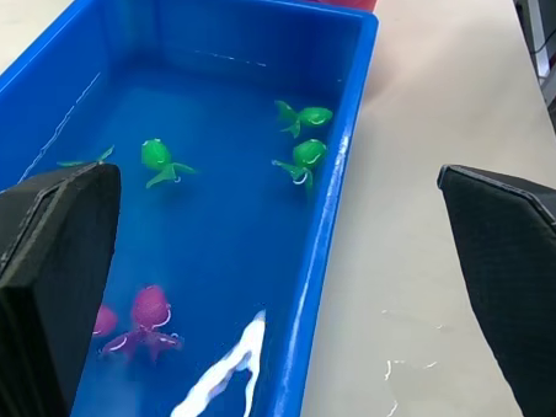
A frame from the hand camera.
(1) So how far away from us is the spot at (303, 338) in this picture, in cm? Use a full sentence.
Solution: The distance from the camera to the spot at (303, 338) is 18.1 cm.
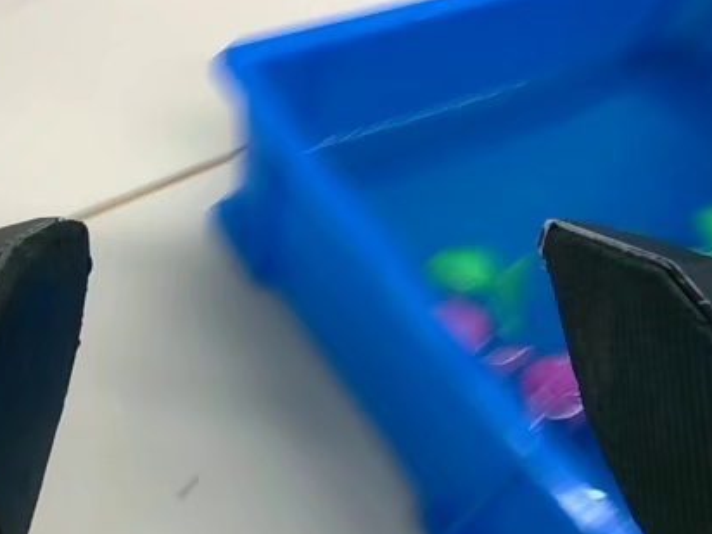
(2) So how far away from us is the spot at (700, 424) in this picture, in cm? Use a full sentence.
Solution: The distance from the camera to the spot at (700, 424) is 7.0 cm.
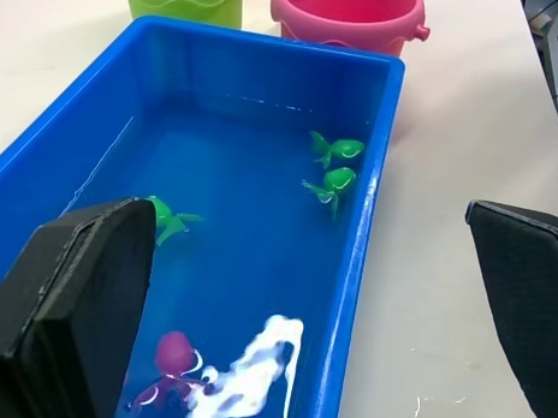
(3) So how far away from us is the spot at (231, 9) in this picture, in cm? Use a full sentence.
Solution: The distance from the camera to the spot at (231, 9) is 39.4 cm.
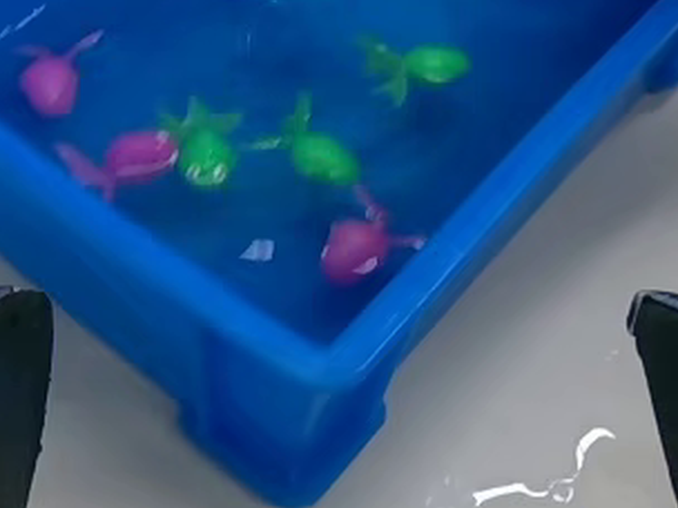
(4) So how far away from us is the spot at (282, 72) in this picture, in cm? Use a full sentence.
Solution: The distance from the camera to the spot at (282, 72) is 30.9 cm.
